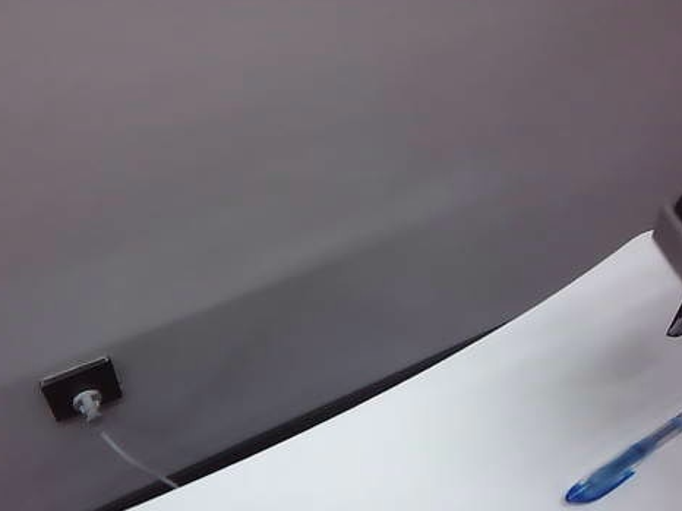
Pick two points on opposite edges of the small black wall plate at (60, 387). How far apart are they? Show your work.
Actual span ≈ 8.6 cm
Edge pixels: (47, 402), (115, 376)
Apparent span = sqrt((115 - 47)^2 + (402 - 376)^2) = 73 px
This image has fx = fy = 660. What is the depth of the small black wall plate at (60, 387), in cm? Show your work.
Depth = focal length * actual span / apparent span = 660 * 8.6 / 73 = 77.8 cm
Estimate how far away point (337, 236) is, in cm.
85.6
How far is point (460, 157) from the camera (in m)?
0.863
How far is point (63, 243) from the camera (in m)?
0.662
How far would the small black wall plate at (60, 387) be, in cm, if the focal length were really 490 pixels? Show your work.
Depth = focal length * actual span / apparent span = 490 * 8.6 / 73 = 57.7 cm
